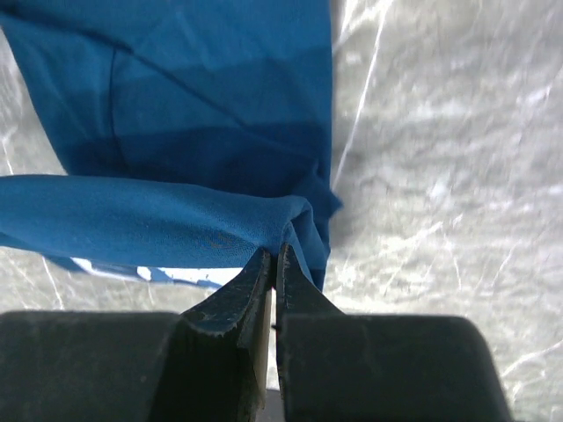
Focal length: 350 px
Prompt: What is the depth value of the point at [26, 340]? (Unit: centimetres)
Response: Roughly 3.2 centimetres.

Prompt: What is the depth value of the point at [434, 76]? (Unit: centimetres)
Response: Roughly 20.0 centimetres.

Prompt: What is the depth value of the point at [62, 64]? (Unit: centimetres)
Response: Roughly 24.4 centimetres.

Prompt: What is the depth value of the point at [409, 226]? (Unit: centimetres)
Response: Roughly 26.1 centimetres.

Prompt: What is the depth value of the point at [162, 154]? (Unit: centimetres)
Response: Roughly 26.5 centimetres.

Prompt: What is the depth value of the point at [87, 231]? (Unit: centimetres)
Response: Roughly 17.8 centimetres.

